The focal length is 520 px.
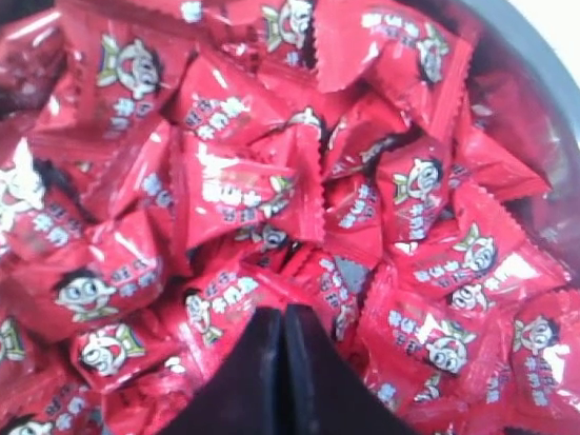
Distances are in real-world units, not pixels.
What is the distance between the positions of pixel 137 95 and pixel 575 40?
0.16m

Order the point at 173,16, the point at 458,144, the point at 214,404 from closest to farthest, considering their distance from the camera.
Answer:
1. the point at 214,404
2. the point at 173,16
3. the point at 458,144

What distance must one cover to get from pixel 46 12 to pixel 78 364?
0.285 feet

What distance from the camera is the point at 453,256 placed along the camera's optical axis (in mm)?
159

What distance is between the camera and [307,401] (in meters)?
0.08

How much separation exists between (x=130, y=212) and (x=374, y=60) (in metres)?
0.07

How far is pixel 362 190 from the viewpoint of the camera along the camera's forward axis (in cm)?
14.7

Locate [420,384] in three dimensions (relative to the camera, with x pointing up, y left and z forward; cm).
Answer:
(-4.9, -3.8, 15.5)

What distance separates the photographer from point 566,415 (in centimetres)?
15.7

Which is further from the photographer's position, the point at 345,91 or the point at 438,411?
the point at 438,411

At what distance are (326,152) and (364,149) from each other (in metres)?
0.01

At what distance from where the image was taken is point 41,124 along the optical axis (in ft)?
0.40

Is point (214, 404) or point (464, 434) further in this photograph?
point (464, 434)

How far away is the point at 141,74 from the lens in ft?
0.39

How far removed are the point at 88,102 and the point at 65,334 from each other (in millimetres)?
59

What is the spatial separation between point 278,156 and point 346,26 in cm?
3.5

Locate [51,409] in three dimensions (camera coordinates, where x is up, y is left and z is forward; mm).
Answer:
(-48, 60, 131)

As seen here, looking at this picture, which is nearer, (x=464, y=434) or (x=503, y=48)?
(x=503, y=48)

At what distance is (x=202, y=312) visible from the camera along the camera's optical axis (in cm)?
13.8

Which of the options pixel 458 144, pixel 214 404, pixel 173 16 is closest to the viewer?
pixel 214 404

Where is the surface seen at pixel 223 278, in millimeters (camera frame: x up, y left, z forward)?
(-16, 17, 135)

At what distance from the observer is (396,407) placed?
0.498ft

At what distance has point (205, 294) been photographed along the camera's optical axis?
0.451 feet
